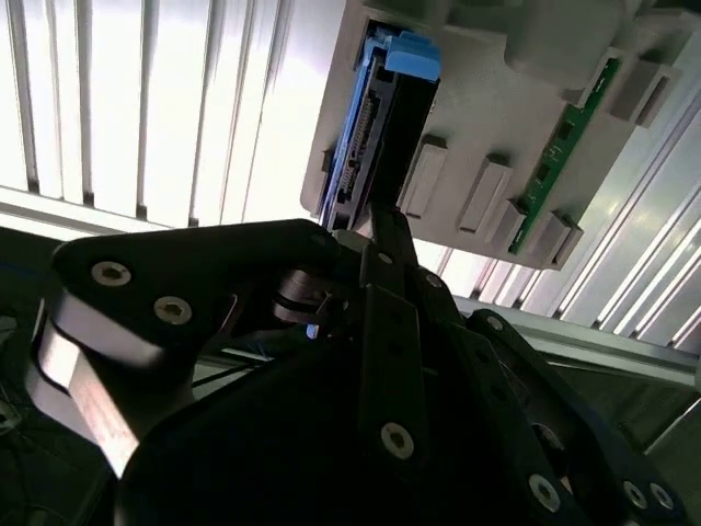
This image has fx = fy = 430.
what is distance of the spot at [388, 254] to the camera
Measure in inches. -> approx. 5.2in
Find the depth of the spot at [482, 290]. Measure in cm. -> approx. 36.8cm
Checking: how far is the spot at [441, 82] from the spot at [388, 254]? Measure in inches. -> approx. 7.4in
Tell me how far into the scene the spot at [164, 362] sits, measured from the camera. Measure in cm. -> approx. 7.0cm
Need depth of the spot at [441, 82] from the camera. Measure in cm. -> approx. 27.6cm
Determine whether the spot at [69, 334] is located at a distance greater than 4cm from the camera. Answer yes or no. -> yes
